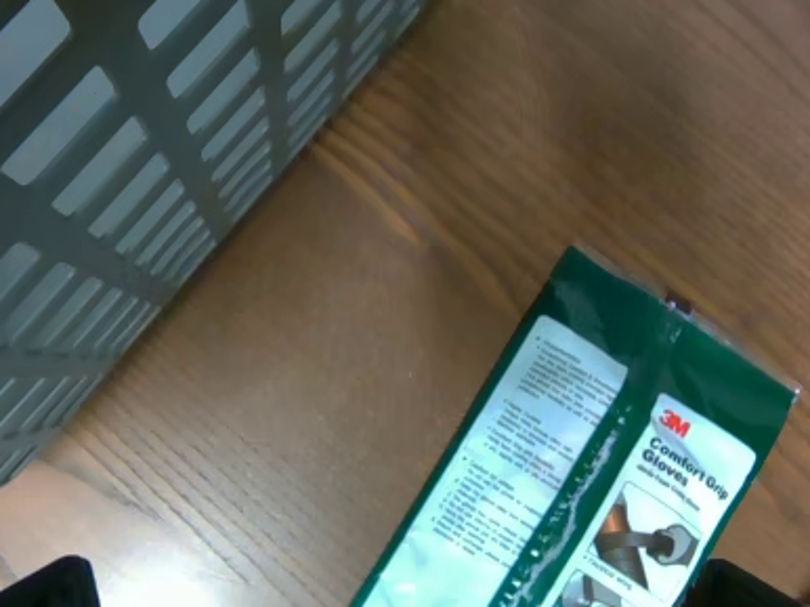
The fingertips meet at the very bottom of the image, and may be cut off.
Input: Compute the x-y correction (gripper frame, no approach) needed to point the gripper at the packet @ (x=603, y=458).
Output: right 104 mm / down 116 mm
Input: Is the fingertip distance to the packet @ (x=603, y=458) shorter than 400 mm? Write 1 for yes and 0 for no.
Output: 1
